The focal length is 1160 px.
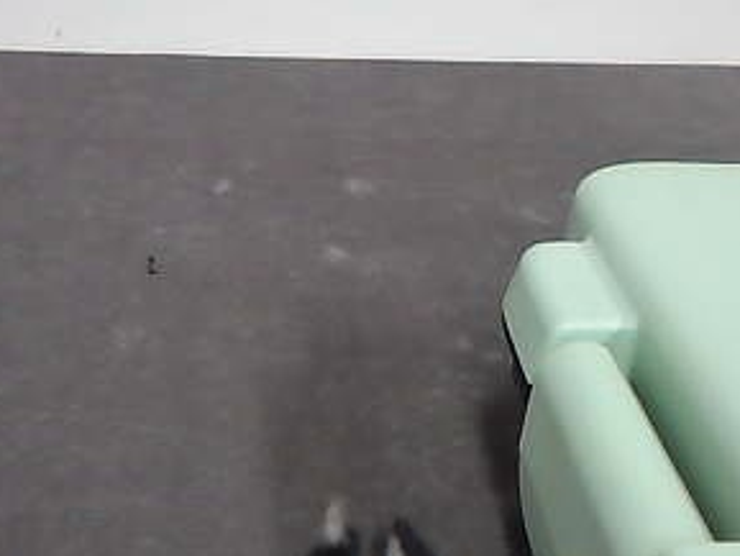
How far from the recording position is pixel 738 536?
22.9cm

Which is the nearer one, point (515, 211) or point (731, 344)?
point (731, 344)

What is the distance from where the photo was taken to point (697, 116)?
660 mm

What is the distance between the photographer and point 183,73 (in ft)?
2.222

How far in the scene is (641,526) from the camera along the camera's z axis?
0.762 ft

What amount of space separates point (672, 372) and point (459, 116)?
1.275 feet

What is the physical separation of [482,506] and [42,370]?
0.514ft

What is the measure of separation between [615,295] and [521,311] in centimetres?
2.9

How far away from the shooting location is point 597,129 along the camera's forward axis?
0.634 metres

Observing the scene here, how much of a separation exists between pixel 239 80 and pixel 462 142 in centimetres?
14.7

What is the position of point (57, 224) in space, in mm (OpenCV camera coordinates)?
(-132, -23, 492)

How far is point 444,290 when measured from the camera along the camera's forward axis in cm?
46.3

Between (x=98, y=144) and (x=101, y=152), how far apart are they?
11 mm

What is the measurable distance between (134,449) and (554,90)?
0.409 meters

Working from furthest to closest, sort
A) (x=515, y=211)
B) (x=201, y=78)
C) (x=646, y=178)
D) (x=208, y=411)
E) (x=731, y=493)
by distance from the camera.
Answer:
(x=201, y=78) → (x=515, y=211) → (x=208, y=411) → (x=646, y=178) → (x=731, y=493)

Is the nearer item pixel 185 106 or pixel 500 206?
pixel 500 206

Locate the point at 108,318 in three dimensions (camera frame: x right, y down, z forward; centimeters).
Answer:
(-9.6, 1.5, 42.8)

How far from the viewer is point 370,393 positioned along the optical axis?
0.394 meters

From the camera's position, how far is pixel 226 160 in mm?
567

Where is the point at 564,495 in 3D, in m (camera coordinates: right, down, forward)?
(0.045, 0.051, 0.270)

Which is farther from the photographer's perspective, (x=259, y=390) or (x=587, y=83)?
(x=587, y=83)

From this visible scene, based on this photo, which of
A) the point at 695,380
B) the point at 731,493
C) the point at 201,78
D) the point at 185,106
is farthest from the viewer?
the point at 201,78

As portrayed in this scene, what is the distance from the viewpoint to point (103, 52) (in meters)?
0.702
